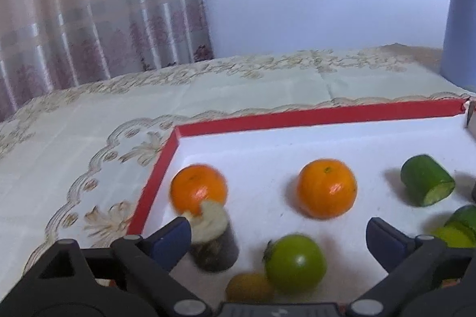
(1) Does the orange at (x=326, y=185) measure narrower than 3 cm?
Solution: Nope
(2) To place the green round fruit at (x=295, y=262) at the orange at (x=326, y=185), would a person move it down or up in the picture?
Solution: up
